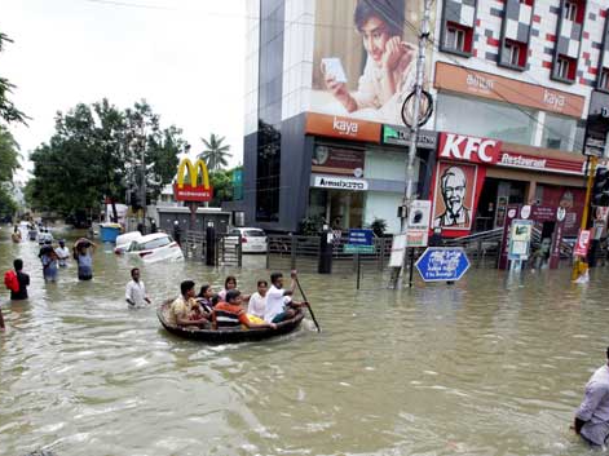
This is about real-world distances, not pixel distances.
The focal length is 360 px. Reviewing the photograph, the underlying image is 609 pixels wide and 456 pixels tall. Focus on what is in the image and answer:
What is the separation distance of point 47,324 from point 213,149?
61765mm

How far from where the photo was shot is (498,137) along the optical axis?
24.9 meters

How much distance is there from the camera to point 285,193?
67.7 ft

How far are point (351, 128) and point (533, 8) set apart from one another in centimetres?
1493

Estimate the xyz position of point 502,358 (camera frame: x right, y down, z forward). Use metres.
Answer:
(3.60, 2.39, 6.82)

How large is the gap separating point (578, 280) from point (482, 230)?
10.9m

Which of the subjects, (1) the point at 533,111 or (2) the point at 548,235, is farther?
(1) the point at 533,111

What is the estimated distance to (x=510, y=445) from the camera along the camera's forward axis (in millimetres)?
4167

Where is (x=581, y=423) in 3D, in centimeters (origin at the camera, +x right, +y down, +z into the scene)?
(286, 202, 390)

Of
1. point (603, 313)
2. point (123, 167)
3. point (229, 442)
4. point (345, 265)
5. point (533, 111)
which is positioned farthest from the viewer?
point (123, 167)

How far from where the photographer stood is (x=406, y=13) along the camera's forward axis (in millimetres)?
20518

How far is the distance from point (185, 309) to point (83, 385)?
7.20ft

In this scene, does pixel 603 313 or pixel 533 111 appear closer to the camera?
pixel 603 313

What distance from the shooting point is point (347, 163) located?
21048 millimetres

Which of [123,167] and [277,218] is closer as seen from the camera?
[277,218]

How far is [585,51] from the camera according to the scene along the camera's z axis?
2558 centimetres

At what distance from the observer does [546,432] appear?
14.5ft

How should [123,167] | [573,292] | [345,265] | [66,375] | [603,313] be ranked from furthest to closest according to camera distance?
[123,167] → [345,265] → [573,292] → [603,313] → [66,375]

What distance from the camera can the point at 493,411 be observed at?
4.88 meters

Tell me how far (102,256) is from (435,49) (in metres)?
22.2

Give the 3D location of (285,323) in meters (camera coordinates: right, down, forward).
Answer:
(-0.40, 1.89, 7.18)

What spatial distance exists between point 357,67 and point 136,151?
76.3ft

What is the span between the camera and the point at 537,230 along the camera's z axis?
20.0 m
